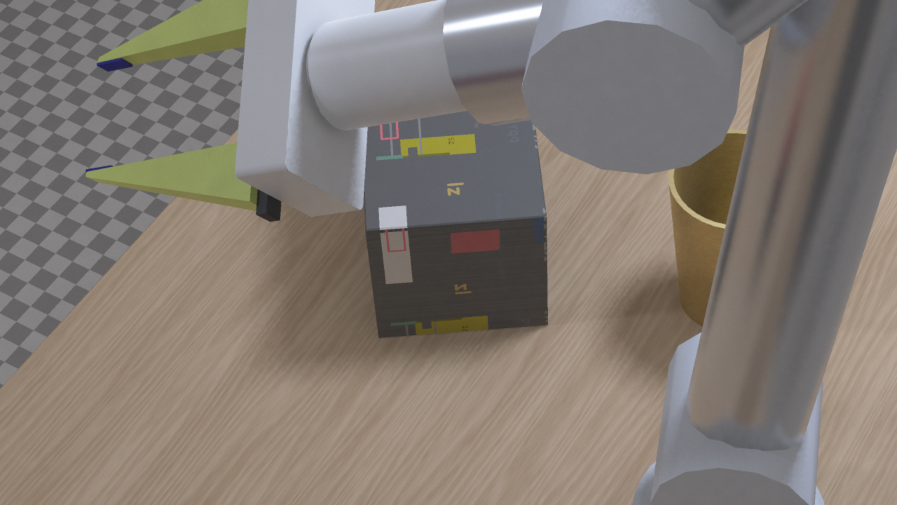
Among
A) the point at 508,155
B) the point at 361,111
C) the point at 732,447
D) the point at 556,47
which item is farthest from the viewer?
the point at 508,155

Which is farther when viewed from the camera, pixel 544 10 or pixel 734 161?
pixel 734 161

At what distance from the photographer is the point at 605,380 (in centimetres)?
108.8

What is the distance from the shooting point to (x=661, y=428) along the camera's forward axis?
93.7 centimetres

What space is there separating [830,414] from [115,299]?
1.434ft

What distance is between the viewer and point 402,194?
105.6 centimetres

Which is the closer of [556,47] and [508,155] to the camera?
[556,47]

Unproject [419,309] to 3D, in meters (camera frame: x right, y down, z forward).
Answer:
(-0.017, 0.034, 1.097)

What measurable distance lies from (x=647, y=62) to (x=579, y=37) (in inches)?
1.03

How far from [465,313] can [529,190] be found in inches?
3.68

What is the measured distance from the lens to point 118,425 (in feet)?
3.56

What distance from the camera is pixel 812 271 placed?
780 mm

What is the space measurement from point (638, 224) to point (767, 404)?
32.2 centimetres

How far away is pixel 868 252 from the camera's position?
1.14m

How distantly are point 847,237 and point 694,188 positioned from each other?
0.32m

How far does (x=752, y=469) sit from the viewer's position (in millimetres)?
878

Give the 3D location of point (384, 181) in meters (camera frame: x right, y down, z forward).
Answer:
(-0.037, -0.041, 1.063)

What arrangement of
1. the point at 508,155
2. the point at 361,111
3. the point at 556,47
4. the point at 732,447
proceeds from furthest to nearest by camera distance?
the point at 508,155 → the point at 732,447 → the point at 361,111 → the point at 556,47

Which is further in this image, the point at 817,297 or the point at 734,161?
the point at 734,161

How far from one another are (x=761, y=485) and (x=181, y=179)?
1.027ft

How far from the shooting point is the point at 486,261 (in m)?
1.07

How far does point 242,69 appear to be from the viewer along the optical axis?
2.32m

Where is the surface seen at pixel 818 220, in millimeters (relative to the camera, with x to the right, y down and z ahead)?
(151, -13, 755)
